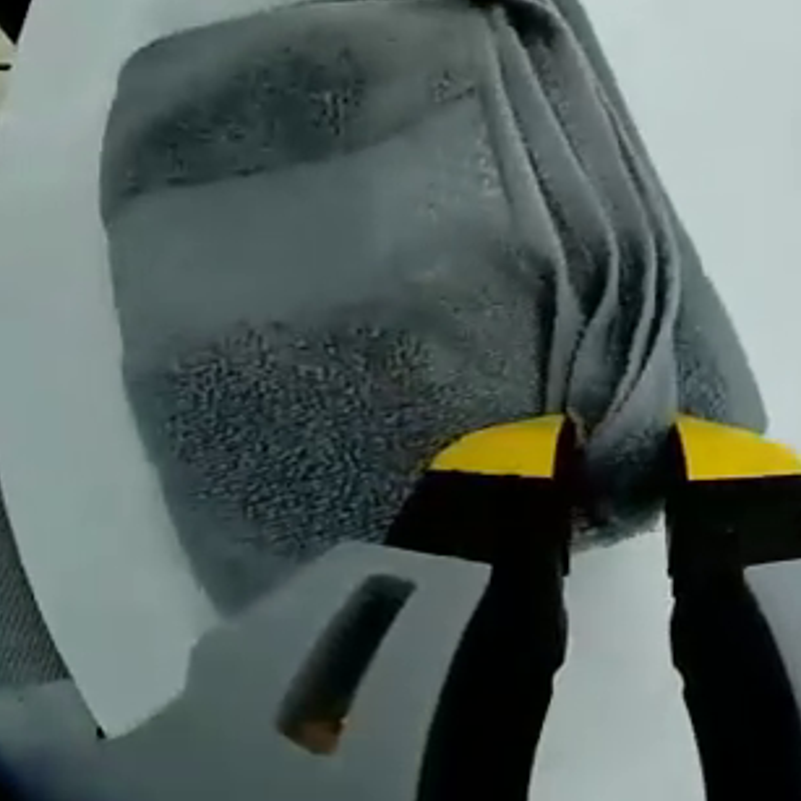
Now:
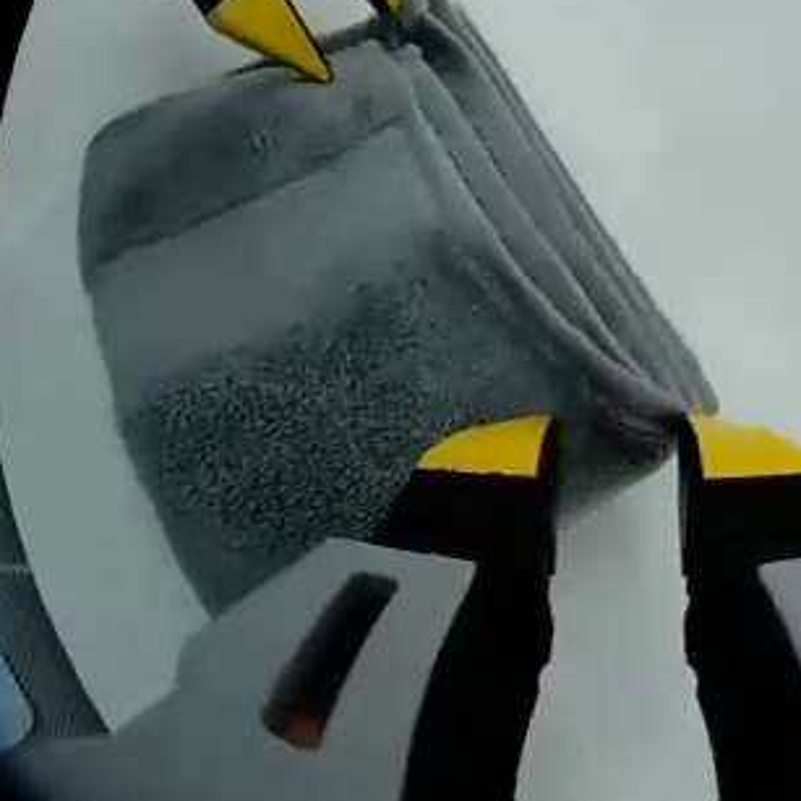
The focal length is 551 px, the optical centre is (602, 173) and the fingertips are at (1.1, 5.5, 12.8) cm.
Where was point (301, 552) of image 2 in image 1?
[320, 552]
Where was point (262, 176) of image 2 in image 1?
[320, 134]
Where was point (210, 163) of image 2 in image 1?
[263, 109]
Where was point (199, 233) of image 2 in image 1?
[243, 185]
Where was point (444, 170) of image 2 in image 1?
[514, 153]
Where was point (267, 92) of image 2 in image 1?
[345, 38]
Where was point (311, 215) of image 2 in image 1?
[368, 183]
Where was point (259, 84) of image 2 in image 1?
[337, 28]
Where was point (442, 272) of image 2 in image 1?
[499, 267]
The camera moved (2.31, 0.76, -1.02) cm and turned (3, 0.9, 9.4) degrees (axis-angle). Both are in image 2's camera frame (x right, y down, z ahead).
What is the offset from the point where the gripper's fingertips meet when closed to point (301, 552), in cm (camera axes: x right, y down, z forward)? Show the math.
In image 1: (320, 552)
Lens distortion: large, but it mostly cancels out here
Corrected for the turn = (320, 552) rotated by (-3, -0.9, -9.4) degrees = (369, 644)
Shift in y = 644 − 552 = 92 px
Pixels from centre = 644 − 173 = 471 px
Depth = (focal length × move down − pixels from centre × move ahead) ÷ shift = (551 × 0.76 − 471 × (-1.02)) ÷ 92 = (418.76 − (-480.42)) ÷ 92 = 899.18 ÷ 92 = 9.8 cm
Right of the camera ≈ -7.5 cm
Down from the camera ≈ 9.5 cm
From the fingertips = (right, down, depth) − fingertips = (-7.5, 9.5, 9.8) − (1.1, 5.5, 12.8) = (-8.6, 4.0, -3.0) cm
Between the fingers? no
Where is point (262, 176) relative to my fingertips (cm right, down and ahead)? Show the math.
In image 1: (320, 134)
Lens distortion: too large to triangulate
Depth by eye ≈ 14.6 cm
Right of the camera ≈ -10.5 cm
Down from the camera ≈ 0.1 cm
From the fingertips = (right, down, depth) − fingertips = (-10.5, 0.1, 14.6) − (1.1, 5.5, 12.8) = (-11.6, -5.4, 1.8) cm
Between the fingers? no
